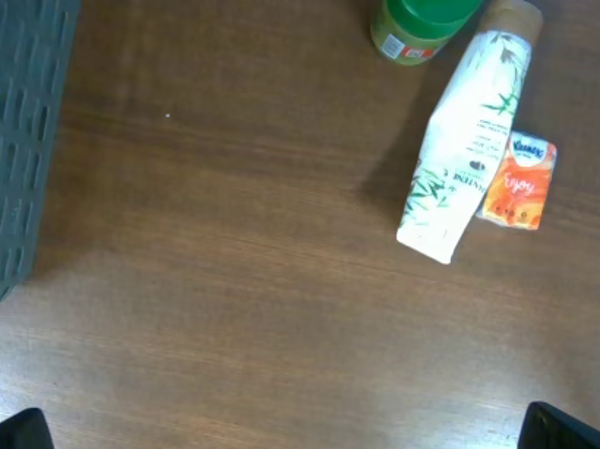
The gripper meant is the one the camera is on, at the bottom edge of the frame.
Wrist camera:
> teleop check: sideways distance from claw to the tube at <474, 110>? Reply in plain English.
Laterally, the tube at <474, 110> lies away from the gripper tips by 15.0 centimetres to the right.
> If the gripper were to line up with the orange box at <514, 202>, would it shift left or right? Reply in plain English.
Horizontally, the orange box at <514, 202> is offset from the gripper to the right.
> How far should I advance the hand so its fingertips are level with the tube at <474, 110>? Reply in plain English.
The gripper's remaining advance to be level with the tube at <474, 110> is 33.1 centimetres.
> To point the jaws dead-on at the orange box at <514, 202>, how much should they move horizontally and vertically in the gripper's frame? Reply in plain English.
To center the orange box at <514, 202> on the tool axis, the gripper moves 18.9 centimetres to the right and 5.7 centimetres down.
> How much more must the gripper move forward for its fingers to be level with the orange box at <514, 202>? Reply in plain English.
Measured along the approach axis, the fingertips are short of the orange box at <514, 202> by 31.2 centimetres.
